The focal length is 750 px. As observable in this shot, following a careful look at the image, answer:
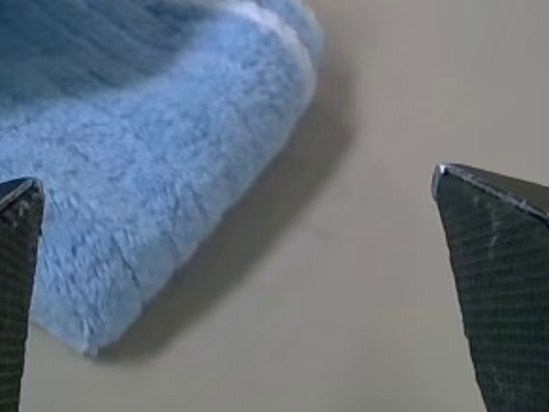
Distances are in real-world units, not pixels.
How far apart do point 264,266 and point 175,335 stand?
0.102 ft

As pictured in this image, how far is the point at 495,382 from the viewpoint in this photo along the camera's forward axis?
92mm

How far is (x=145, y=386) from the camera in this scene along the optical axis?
17.4 cm

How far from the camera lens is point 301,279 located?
0.649 ft

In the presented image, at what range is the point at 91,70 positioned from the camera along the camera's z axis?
7.49 inches

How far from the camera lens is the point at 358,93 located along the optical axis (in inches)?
9.58

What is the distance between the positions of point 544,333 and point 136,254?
10.4 centimetres

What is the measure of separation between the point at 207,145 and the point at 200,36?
3.7 cm

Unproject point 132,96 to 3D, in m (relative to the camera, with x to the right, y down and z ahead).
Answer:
(-0.036, -0.028, 0.187)

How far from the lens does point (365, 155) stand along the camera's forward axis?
0.23 metres

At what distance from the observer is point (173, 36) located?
20.1 centimetres

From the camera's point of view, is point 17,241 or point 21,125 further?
point 21,125

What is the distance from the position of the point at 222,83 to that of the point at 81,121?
0.04 meters

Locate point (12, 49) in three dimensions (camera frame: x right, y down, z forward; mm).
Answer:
(-70, -42, 190)

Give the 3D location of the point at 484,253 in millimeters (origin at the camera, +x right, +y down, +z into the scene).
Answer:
(25, 6, 95)

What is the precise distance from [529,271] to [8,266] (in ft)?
0.19

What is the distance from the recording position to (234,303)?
191mm

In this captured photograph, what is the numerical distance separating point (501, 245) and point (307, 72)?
12.3cm

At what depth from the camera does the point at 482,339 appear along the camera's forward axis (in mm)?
96
